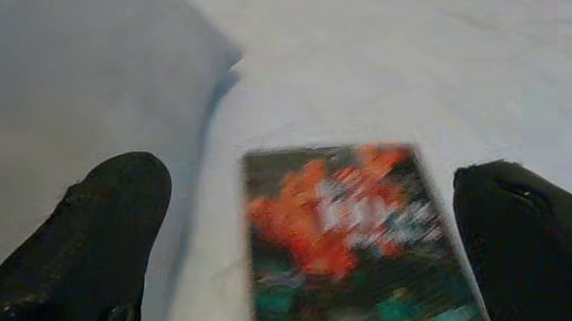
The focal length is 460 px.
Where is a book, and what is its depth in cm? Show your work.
Location: (360, 266)
Edges: (252, 289), (466, 276)
Size in pixels = sqrt((466 - 252)^2 + (289 - 276)^2) = 214 px
Physical size: about 13.4 cm
Distance = focal length * physical size / size in pixels = 460 * 13.4 / 214 = 28.8 cm
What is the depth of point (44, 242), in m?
0.066
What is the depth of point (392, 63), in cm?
48.3
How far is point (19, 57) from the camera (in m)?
0.182
